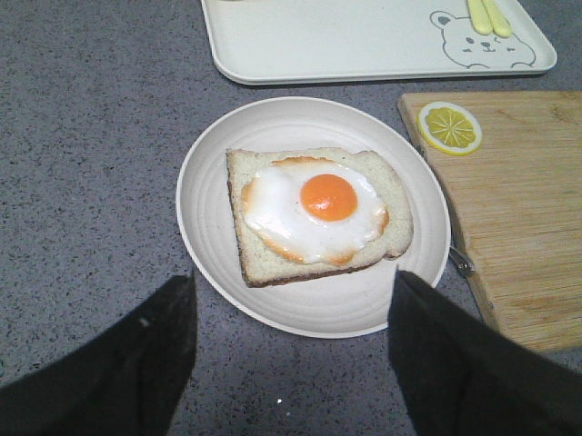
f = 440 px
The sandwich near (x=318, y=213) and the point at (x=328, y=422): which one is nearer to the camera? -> point at (x=328, y=422)
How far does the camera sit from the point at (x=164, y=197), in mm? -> 329
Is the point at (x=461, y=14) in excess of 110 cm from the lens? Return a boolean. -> false
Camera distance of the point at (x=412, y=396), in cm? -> 10
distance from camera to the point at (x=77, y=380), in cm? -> 7
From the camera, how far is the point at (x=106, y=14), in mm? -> 422
